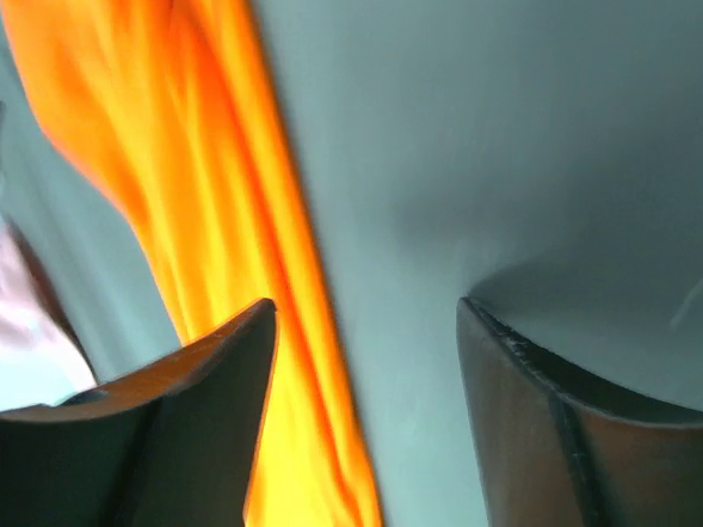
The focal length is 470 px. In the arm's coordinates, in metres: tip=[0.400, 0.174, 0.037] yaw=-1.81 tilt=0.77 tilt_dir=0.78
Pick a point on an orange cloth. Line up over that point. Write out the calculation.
Orange cloth: at (135, 46)
Spot straight below the gripper: (405, 280)
Offset right in the picture: about -0.102 m
Offset up in the picture: about 0.071 m
Picture right, in the arm's axes = (cos(yaw), sin(yaw)) = (cos(-1.81), sin(-1.81)) = (-0.237, -0.972)
Picture up, in the arm's axes = (-sin(yaw), cos(yaw)) = (0.972, -0.237)
Move = offset right * picture right + offset up * picture up = -0.102 * (-0.237, -0.972) + 0.071 * (0.972, -0.237) = (0.093, 0.082) m
New position = tip + move = (0.400, 0.174) + (0.093, 0.082) = (0.493, 0.256) m
Distance to move = sqrt(0.093^2 + 0.082^2) = 0.124 m
Lined up already (within 0.02 m)? 0.124 >= 0.02, so no
